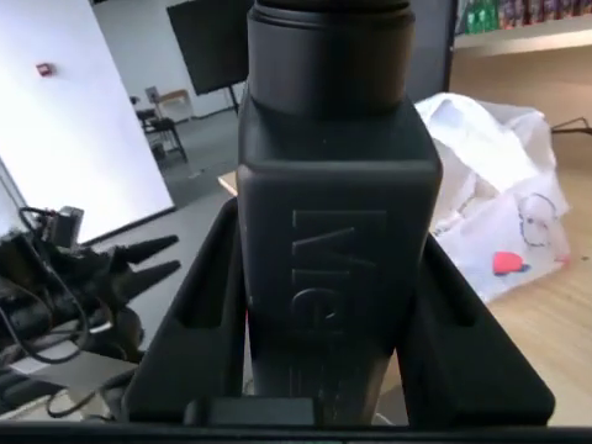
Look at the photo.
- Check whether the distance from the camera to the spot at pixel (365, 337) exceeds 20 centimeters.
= No
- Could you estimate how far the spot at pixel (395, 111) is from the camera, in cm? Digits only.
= 8
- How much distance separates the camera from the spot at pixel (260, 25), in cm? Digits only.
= 7
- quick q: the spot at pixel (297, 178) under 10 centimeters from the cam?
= Yes
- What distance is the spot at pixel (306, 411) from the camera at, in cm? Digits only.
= 6
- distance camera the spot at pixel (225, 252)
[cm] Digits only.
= 10
